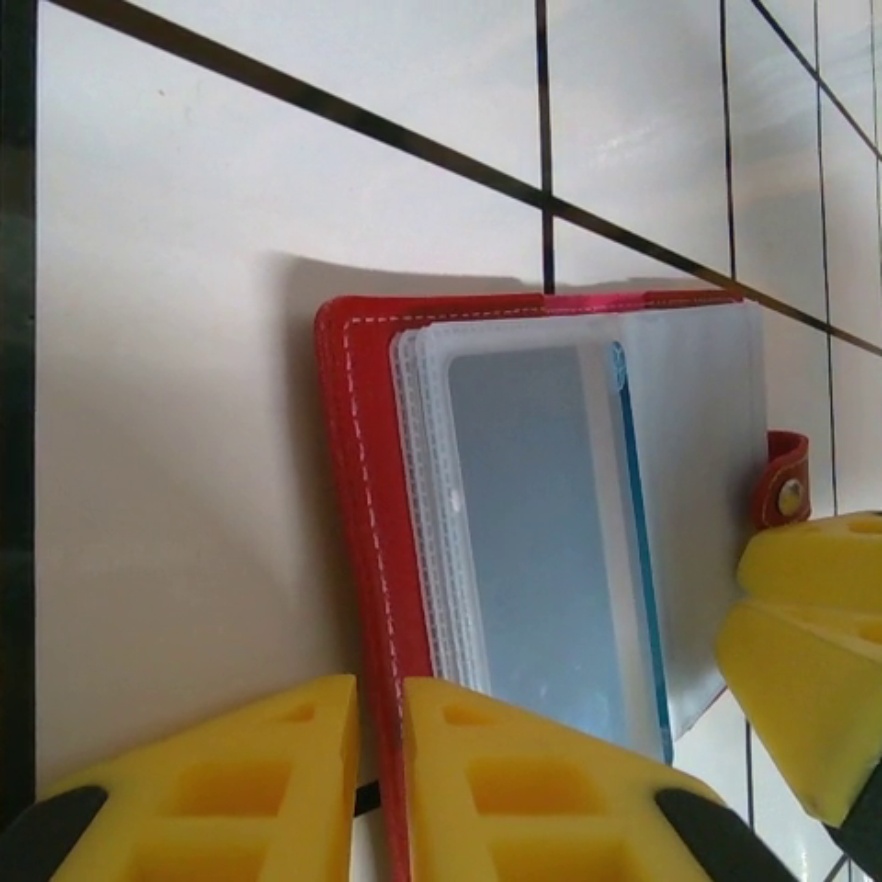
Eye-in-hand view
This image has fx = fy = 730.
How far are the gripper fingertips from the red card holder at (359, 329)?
about 4.9 cm
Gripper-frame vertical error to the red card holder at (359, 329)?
4.4 cm up
